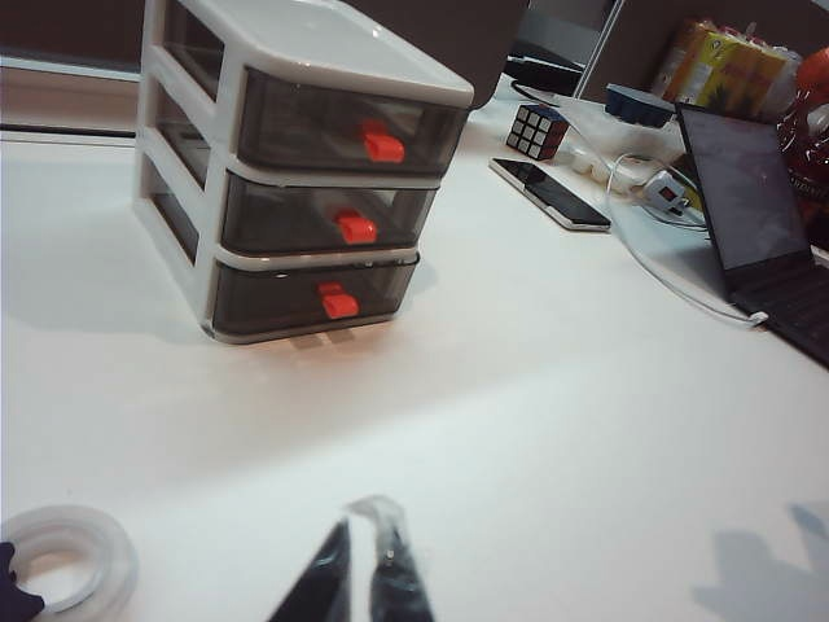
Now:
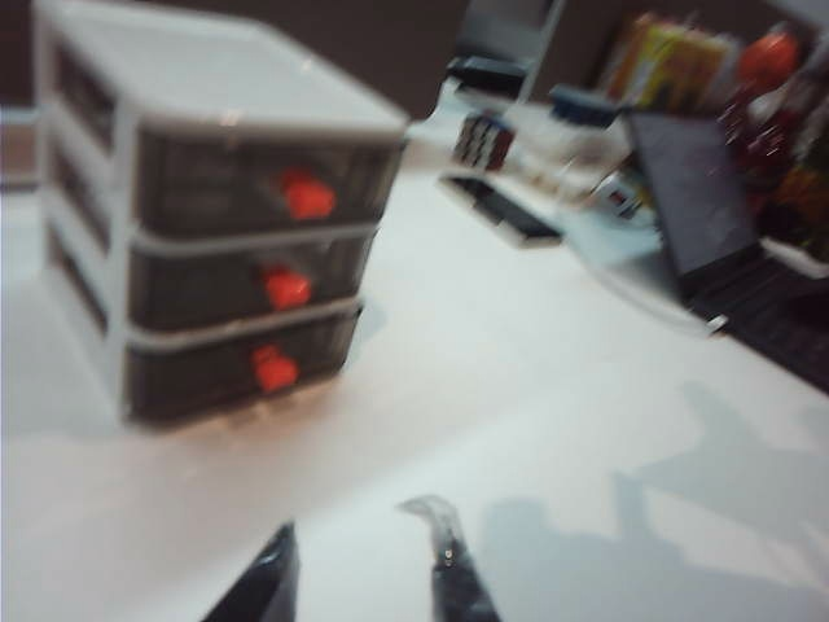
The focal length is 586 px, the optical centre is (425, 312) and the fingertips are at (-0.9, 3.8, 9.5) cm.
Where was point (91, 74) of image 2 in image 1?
[205, 20]
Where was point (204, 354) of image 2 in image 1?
[280, 278]
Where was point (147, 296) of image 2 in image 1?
[236, 220]
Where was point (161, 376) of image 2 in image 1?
[242, 294]
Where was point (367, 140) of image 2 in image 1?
[437, 100]
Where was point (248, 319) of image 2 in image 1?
[320, 252]
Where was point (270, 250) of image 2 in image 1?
[343, 193]
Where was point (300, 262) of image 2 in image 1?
[367, 208]
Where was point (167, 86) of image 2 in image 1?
[269, 35]
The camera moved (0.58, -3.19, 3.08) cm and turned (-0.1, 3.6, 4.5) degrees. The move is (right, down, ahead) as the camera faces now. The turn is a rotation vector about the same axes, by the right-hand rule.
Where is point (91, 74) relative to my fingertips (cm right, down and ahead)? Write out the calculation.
Match in image 1: (205, 20)
Lens distortion: small
Without the rotation = (205, 20) rotated by (0.1, -3.6, -4.5) degrees = (139, 31)
Shift in x = 139 - 91 = 48 px
Pixels from centre = 139 - 425 = -286 px
Depth = (focal length · move right - pixels from centre · move ahead) / shift = (586 · 0.58 - (-286) · 3.08) / 48 = (339.88 - (-880.88)) / 48 = 1220.76 / 48 = 25.4 cm
Right of the camera = (x - centre x) · depth / focal length = (91 - 425) · 25.4 / 586 = -14.5 cm
Down from the camera = (y - centre y) · depth / focal length = (74 - 312) · 25.4 / 586 = -10.3 cm
Offset = (right, down, depth) - fingertips = (-14.5, -10.3, 25.4) - (-0.9, 3.8, 9.5) = (-13.6, -14.1, 15.9) cm
Would the fingertips close on that exact spot? no
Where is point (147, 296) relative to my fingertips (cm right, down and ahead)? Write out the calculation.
Match in image 1: (236, 220)
Lens distortion: small
Without the rotation = (236, 220) rotated by (0.1, -3.6, -4.5) degrees = (188, 234)
Shift in y = 234 - 296 = -62 px
Pixels from centre = 234 - 312 = -78 px
Depth = (focal length · move down - pixels from centre · move ahead) / shift = (586 · (-3.19) - (-78) · 3.08) / (-62) = (-1869.34 - (-240.24)) / (-62) = -1629.1 / (-62) = 26.3 cm
Right of the camera = (x - centre x) · depth / focal length = (147 - 425) · 26.3 / 586 = -12.5 cm
Down from the camera = (y - centre y) · depth / focal length = (296 - 312) · 26.3 / 586 = -0.7 cm
Offset = (right, down, depth) - fingertips = (-12.5, -0.7, 26.3) - (-0.9, 3.8, 9.5) = (-11.6, -4.5, 16.8) cm
Would the fingertips close on that exact spot? no
